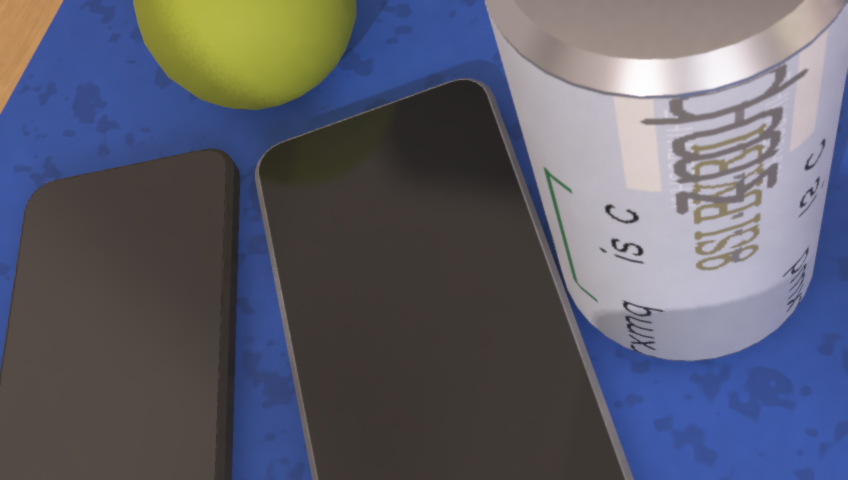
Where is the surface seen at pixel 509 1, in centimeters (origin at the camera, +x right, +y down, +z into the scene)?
(1.5, -4.1, 18.0)

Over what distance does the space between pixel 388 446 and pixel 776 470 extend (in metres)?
0.10

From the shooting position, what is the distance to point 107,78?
36.9 cm

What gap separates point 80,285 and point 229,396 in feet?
0.21

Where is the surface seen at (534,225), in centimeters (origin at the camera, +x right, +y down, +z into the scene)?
(3.1, -0.4, 28.9)

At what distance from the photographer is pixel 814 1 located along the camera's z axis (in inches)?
6.50

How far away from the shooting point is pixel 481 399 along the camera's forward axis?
26.8 cm

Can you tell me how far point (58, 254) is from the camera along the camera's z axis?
32.5cm

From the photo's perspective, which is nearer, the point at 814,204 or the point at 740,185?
the point at 740,185

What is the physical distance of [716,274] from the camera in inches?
8.73

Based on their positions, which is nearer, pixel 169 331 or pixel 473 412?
pixel 473 412

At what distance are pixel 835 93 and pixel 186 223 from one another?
19.7 cm

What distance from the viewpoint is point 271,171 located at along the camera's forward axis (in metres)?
0.32

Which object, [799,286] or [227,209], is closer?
[799,286]

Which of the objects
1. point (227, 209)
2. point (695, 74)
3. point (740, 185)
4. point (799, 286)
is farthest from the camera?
point (227, 209)

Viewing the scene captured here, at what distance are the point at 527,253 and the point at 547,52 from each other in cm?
11.6

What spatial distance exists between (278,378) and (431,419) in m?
0.05

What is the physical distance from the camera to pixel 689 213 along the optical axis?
0.653 feet

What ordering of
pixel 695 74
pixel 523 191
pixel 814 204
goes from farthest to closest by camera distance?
pixel 523 191
pixel 814 204
pixel 695 74

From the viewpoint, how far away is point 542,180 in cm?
22.2

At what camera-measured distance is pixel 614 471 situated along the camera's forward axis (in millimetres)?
251

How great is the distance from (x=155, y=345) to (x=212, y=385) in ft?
0.08

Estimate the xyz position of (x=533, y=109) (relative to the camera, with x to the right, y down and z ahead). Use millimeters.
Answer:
(20, -24, 193)
